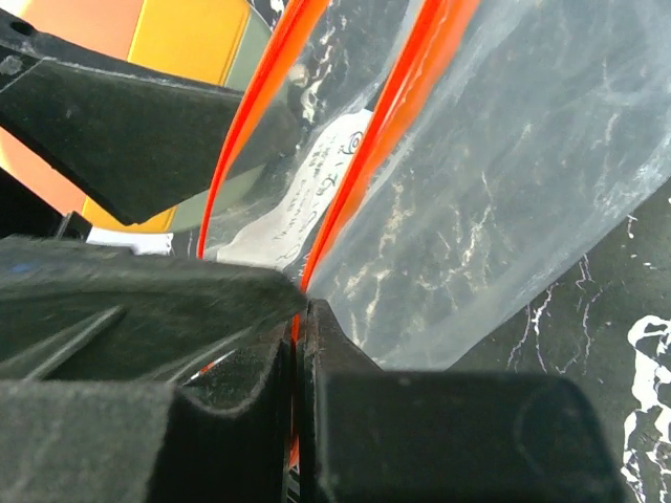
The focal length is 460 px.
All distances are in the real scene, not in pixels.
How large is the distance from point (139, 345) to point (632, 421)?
268 millimetres

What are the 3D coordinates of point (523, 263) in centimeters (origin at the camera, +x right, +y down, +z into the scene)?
(12.2, 0.8, 29.8)

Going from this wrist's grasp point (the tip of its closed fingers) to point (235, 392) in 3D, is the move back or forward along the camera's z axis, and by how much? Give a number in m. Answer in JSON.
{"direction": "back", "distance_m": 0.077}

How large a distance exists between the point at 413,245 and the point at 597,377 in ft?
0.50

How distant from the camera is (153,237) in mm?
641

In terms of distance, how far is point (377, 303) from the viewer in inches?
14.83

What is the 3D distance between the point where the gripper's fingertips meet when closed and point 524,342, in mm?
201

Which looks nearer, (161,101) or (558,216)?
(161,101)

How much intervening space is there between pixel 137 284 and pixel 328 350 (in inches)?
1.59

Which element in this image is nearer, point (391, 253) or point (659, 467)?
point (659, 467)

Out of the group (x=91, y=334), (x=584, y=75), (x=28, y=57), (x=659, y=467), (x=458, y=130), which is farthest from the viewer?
(x=458, y=130)

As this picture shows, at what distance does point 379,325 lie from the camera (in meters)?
0.37

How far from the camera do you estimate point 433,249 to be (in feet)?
1.13

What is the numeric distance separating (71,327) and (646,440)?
28.4 centimetres

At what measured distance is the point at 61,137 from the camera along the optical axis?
0.449 ft

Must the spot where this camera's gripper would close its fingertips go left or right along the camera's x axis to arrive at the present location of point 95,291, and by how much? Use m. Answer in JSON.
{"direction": "left", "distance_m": 0.032}

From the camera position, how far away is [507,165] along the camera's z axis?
310mm

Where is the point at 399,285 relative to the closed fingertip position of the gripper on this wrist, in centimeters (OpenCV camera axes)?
(6.3, 0.8, 21.4)

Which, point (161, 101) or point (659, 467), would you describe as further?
point (659, 467)

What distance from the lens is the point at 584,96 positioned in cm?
28.1

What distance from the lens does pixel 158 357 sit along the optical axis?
98mm

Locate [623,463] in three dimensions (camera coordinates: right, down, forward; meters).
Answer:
(0.020, 0.015, 0.031)

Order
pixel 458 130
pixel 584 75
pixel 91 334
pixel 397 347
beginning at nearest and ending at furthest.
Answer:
pixel 91 334
pixel 584 75
pixel 458 130
pixel 397 347

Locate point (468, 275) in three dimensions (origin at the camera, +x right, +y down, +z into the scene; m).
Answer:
(0.094, 0.017, 0.324)

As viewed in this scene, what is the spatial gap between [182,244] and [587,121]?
489mm

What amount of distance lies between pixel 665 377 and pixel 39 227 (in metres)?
0.30

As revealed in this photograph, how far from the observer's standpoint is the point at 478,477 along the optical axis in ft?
0.10
